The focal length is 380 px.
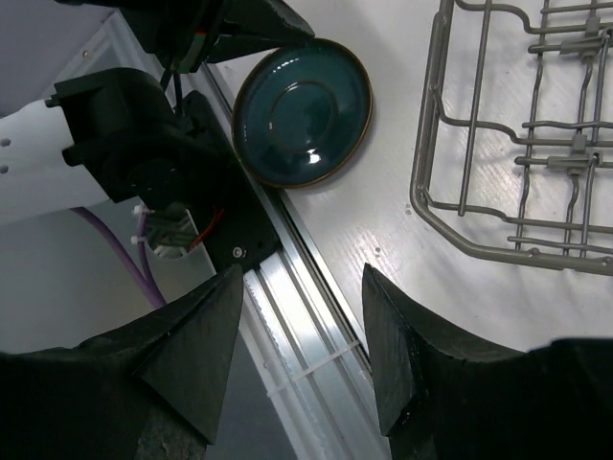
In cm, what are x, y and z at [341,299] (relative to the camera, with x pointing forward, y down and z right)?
(31.8, 6.0, 2.3)

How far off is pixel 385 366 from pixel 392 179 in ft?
0.771

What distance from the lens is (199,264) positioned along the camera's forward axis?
1.248 ft

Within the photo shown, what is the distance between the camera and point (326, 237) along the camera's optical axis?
1.085 feet

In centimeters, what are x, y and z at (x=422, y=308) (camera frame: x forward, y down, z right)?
(9.9, 2.1, 2.9)

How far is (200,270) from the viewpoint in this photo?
0.379m

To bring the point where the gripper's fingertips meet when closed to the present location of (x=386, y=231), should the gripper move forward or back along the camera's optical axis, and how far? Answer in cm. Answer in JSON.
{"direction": "forward", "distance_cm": 16.0}

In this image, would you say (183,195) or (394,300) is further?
(183,195)

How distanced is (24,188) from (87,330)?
25.4cm

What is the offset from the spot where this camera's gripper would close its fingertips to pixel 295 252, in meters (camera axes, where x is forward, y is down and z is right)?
(0.189, 0.003, -0.011)

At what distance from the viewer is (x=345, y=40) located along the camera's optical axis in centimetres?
34.5

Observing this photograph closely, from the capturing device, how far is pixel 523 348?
0.852ft

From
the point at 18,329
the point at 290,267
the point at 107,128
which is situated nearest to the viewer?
the point at 107,128

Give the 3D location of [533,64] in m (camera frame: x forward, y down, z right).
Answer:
(0.277, -0.122, 0.163)

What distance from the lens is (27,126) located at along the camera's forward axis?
0.782 feet

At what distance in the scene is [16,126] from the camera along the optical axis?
238 millimetres

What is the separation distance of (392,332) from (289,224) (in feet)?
0.874

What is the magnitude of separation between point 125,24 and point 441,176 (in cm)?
43.6

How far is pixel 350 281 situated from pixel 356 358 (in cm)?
6.3

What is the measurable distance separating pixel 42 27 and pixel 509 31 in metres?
0.518

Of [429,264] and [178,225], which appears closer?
[429,264]

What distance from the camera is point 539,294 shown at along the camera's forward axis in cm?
25.9

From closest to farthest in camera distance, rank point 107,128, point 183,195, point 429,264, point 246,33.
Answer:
point 246,33 < point 107,128 < point 429,264 < point 183,195

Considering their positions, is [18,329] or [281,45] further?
[18,329]

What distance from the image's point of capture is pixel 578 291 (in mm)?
251

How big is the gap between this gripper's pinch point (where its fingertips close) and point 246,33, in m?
0.151

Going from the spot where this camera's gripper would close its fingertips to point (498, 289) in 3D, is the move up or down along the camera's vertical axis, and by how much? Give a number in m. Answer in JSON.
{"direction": "down", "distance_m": 0.026}
